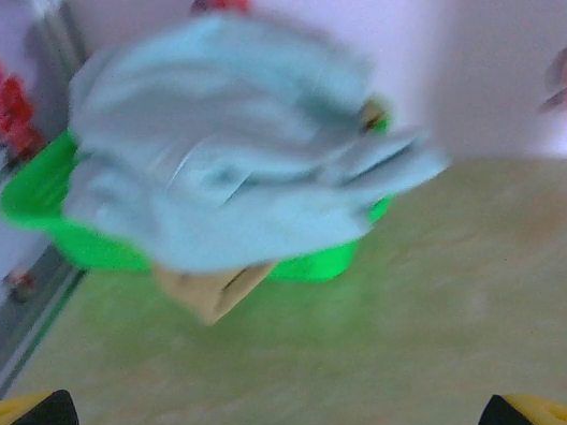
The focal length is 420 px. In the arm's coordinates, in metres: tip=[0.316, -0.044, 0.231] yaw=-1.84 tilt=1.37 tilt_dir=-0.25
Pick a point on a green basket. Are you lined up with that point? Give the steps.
Green basket: at (32, 198)
Going straight down, the gripper lands: below the image
Error right in the image ≈ -0.265 m
Error up in the image ≈ 0.303 m
Image right, in the arm's axes = (cos(yaw), sin(yaw)) = (cos(-1.84), sin(-1.84)) = (-0.266, -0.964)
Image up, in the arm's axes = (-sin(yaw), cos(yaw)) = (0.964, -0.266)
Move = error right × image right + error up × image up = -0.265 × (-0.266, -0.964) + 0.303 × (0.964, -0.266) = (0.363, 0.175) m
New position = tip + move = (0.316, -0.044) + (0.363, 0.175) = (0.679, 0.131) m
Length of the move = √(0.363² + 0.175²) = 0.403 m
Lined up (within 0.02 m)? 0.403 ≥ 0.02, so no
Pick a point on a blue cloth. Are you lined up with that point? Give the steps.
Blue cloth: at (228, 158)
Going straight down, the gripper lands: below the image
Error right in the image ≈ -0.037 m
Error up in the image ≈ 0.182 m
Image right, in the arm's axes = (cos(yaw), sin(yaw)) = (cos(-1.84), sin(-1.84)) = (-0.266, -0.964)
Image up, in the arm's axes = (-sin(yaw), cos(yaw)) = (0.964, -0.266)
Move = error right × image right + error up × image up = -0.037 × (-0.266, -0.964) + 0.182 × (0.964, -0.266) = (0.185, -0.013) m
New position = tip + move = (0.316, -0.044) + (0.185, -0.013) = (0.501, -0.057) m
Length of the move = √(0.185² + (-0.013)²) = 0.185 m
Lined up (within 0.02 m)? 0.185 ≥ 0.02, so no
